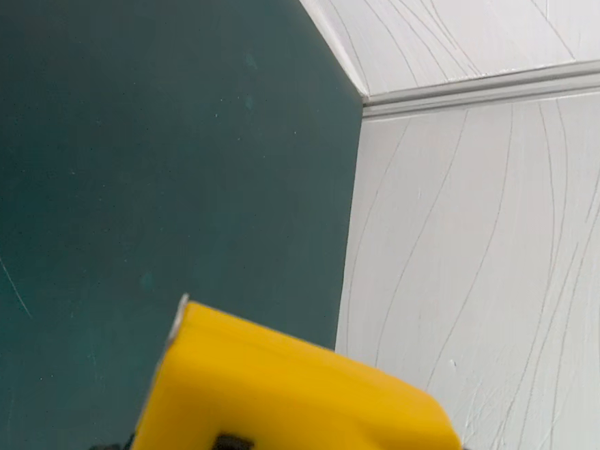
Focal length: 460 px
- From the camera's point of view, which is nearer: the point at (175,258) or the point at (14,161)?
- The point at (14,161).
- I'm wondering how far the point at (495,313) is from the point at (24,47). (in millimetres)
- About 582mm.
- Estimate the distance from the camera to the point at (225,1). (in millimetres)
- About 441mm.
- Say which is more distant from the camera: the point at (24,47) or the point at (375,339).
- The point at (375,339).
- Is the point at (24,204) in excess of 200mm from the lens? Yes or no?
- Yes.
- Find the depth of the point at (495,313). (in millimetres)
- About 612mm.
